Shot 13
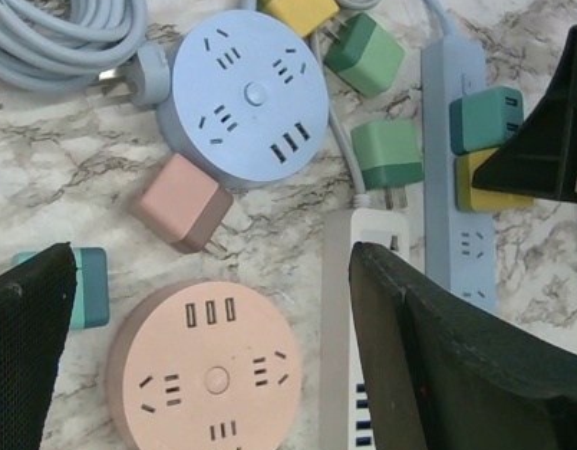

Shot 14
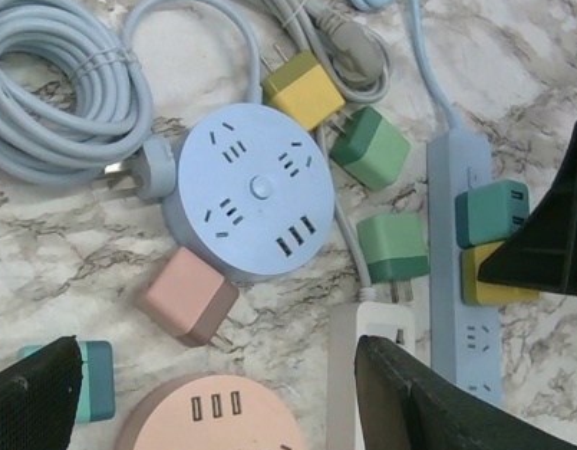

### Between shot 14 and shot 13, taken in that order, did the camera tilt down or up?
down

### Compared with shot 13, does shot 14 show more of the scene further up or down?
up

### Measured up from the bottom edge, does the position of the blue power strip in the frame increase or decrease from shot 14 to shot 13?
increase

